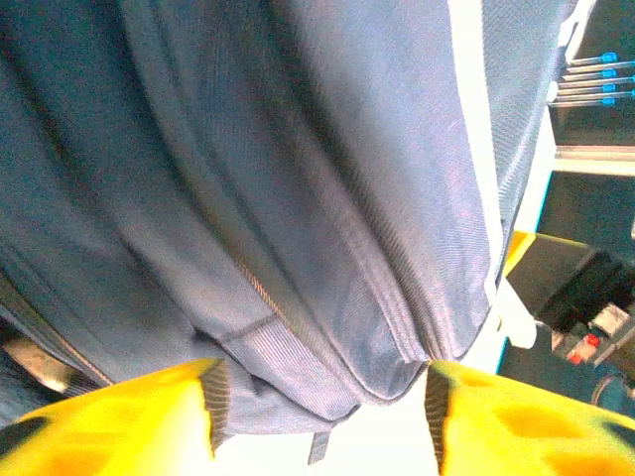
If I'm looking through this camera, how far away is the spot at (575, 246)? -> ~25.5 cm
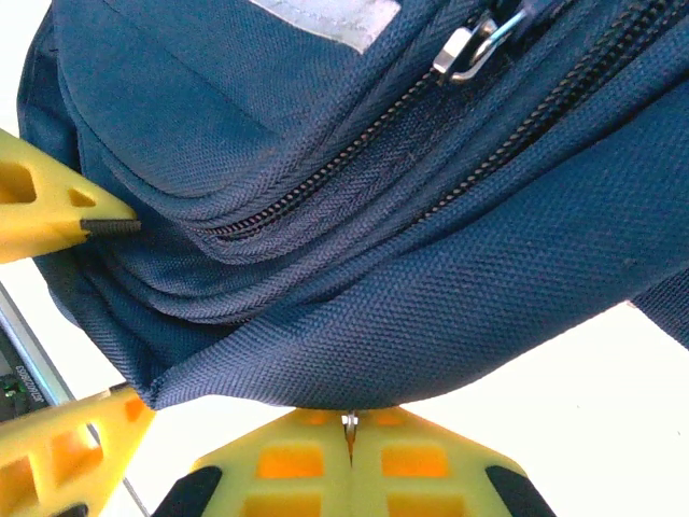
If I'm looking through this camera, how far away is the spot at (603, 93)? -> ~6.7 cm
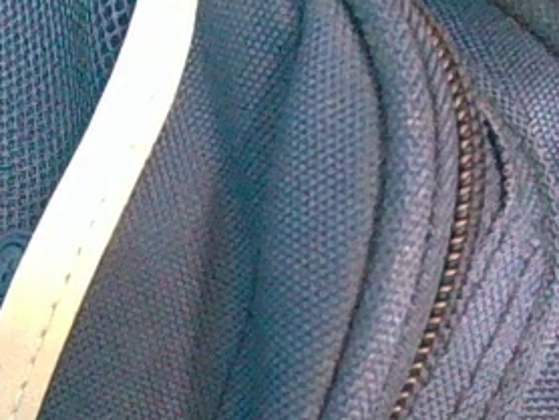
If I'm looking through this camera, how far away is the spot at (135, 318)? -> ~10.1 cm
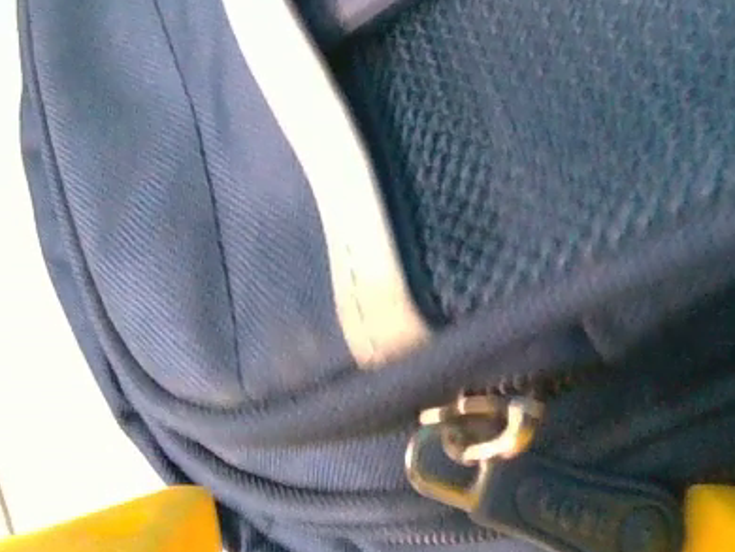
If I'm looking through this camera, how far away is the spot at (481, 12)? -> ~8.5 cm
